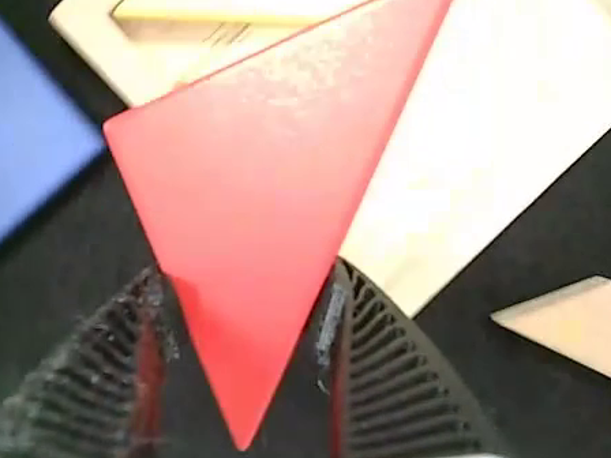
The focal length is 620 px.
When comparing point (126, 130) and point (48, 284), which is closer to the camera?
point (126, 130)

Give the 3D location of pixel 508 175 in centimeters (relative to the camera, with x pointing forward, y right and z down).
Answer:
(17.8, 5.7, -1.5)

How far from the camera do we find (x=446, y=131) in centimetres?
17.5

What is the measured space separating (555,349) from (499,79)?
0.08m

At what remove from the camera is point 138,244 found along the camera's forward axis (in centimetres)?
16.7

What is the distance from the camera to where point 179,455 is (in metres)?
0.18

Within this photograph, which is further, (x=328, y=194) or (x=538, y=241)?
(x=538, y=241)

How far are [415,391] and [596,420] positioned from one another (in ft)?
0.41

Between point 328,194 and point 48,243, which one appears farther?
point 48,243

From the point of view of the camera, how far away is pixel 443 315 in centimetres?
18.3

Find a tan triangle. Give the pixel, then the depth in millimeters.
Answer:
(577,327), 183 millimeters

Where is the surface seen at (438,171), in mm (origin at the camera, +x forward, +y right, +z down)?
(177, 37, -16)

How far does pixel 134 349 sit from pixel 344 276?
1.74 inches

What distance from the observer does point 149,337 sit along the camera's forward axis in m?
0.10

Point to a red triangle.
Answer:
(262, 157)

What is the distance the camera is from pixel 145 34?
159 mm

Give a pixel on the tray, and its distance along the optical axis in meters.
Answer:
[520, 47], 0.174 meters

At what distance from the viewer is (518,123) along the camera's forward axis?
178mm

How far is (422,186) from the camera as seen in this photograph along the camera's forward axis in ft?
0.58

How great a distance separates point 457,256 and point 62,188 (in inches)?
4.35
